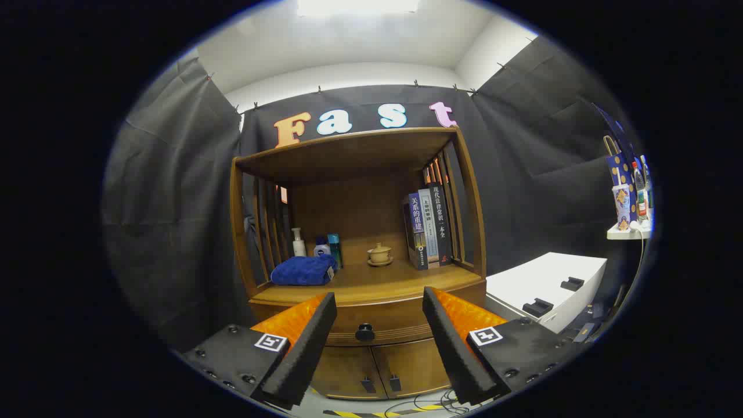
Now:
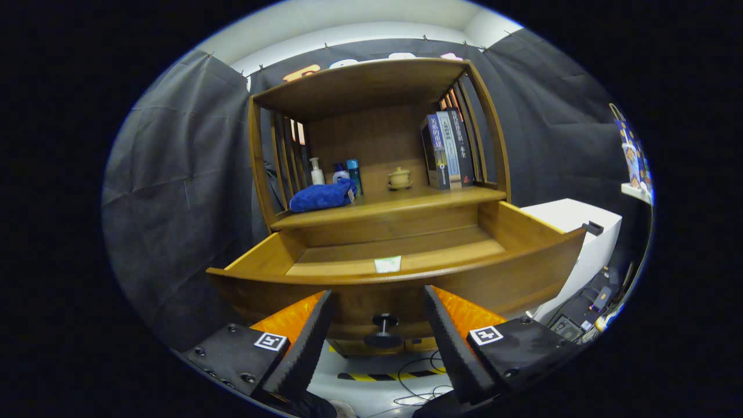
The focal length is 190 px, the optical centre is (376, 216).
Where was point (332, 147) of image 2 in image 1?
[315, 216]
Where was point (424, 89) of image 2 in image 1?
[408, 159]
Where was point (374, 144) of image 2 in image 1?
[356, 215]
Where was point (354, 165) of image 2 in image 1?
[335, 239]
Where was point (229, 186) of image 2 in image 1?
[213, 235]
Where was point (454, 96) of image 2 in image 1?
[438, 167]
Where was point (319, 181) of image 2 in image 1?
[300, 252]
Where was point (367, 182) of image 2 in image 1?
[347, 255]
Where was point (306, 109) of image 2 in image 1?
[289, 176]
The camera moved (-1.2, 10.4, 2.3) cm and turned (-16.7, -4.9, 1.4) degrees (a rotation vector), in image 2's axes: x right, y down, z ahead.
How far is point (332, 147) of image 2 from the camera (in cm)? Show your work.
Same point in image 1: (315, 216)
Lens distortion: too large to triangulate
Estimated depth ≈ 69.6 cm
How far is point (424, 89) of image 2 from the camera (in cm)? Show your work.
Same point in image 1: (408, 159)
Lens distortion: too large to triangulate
Estimated depth ≈ 47.9 cm
